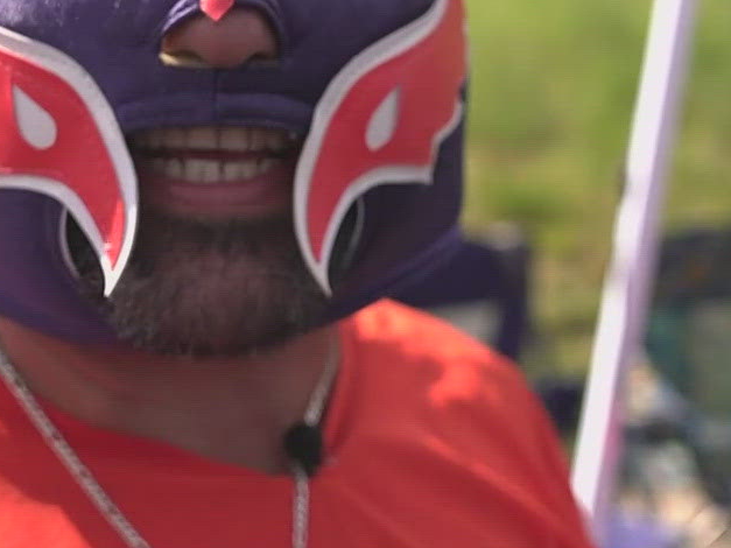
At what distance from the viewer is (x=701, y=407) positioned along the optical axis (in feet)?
16.0

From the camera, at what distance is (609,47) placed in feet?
36.6

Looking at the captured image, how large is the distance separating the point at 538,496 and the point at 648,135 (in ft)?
5.58

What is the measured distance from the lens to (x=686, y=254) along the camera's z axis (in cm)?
493

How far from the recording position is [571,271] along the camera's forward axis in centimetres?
868

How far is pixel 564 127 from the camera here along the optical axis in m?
10.3

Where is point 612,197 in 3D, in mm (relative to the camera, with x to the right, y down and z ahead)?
(1307, -405, 9520)

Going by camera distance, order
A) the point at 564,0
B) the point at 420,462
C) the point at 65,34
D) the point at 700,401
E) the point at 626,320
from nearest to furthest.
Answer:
the point at 65,34 < the point at 420,462 < the point at 626,320 < the point at 700,401 < the point at 564,0

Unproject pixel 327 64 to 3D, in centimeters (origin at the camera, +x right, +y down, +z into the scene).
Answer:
(-2, -13, 113)

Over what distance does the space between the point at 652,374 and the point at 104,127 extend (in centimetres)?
386

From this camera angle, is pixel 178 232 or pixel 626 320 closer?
pixel 178 232

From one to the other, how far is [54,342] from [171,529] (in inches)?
5.9

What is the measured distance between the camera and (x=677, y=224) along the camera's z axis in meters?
9.31

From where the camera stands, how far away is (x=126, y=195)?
110 centimetres

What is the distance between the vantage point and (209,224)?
1127mm

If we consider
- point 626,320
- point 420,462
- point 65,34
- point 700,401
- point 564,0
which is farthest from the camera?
point 564,0

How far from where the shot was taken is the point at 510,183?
9475 millimetres

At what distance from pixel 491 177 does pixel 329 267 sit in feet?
27.9

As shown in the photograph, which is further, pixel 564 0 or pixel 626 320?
pixel 564 0

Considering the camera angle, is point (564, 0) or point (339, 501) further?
point (564, 0)

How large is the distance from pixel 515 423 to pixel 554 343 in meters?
6.33

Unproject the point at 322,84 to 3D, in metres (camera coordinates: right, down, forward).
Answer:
(-0.03, -0.12, 1.13)

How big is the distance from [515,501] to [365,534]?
0.18 m
